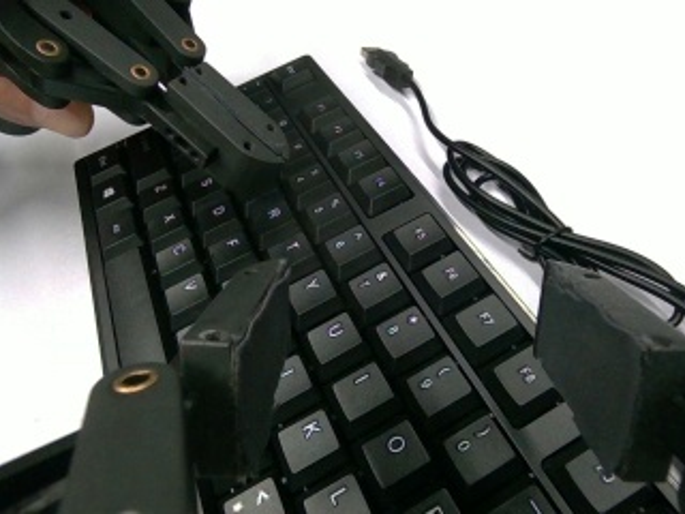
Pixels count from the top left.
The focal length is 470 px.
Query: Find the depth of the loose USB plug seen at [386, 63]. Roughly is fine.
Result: 24 cm.
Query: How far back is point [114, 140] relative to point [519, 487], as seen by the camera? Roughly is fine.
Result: 15 cm.
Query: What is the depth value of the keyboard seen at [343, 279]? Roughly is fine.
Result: 16 cm.
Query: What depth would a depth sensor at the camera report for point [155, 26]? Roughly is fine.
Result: 16 cm.
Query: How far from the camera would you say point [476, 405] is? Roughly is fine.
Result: 12 cm.
